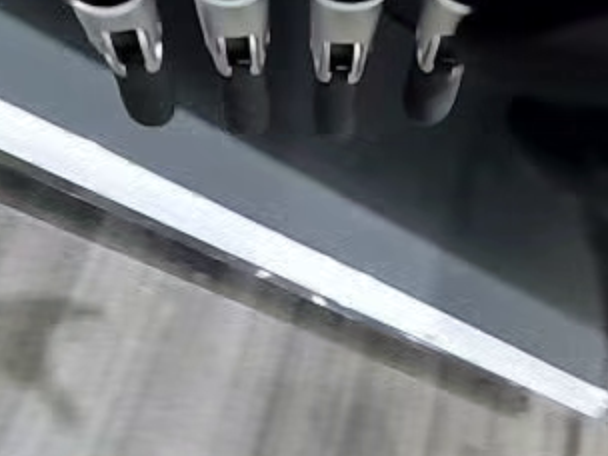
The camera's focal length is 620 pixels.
**Question:** Check which of pixel (343, 23) and pixel (223, 251) is farther from the camera.
**Answer:** Pixel (223, 251)

**Question:** Say the depth of pixel (469, 429). (Unit: cm)
**Answer:** About 78.9 cm

**Question:** For this image, determine the depth of pixel (427, 237). (Unit: cm)
**Answer:** About 63.5 cm

**Question:** the depth at pixel (265, 199)? (Unit: cm)
**Answer:** About 56.4 cm

**Question:** How far back from the lens is pixel (463, 205)? (Unit: cm)
**Answer:** About 67.1 cm

